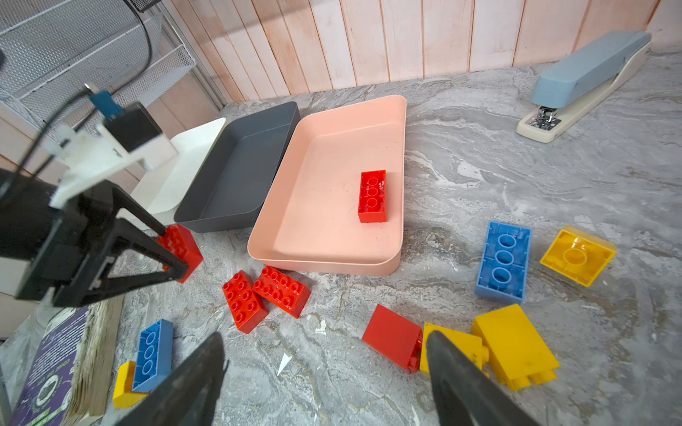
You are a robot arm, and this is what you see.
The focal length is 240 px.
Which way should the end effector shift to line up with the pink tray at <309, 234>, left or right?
left
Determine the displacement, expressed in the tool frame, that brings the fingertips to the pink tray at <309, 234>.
17 millimetres left, then 85 millimetres down, then 210 millimetres forward
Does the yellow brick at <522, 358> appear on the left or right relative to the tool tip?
right
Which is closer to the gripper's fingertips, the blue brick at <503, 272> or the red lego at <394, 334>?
the red lego
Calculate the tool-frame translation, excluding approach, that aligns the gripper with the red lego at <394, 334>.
58 millimetres right, then 84 millimetres down
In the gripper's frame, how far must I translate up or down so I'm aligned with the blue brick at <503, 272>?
48 millimetres down
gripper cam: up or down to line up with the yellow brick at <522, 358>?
down
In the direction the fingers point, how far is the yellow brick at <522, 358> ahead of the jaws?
36 millimetres
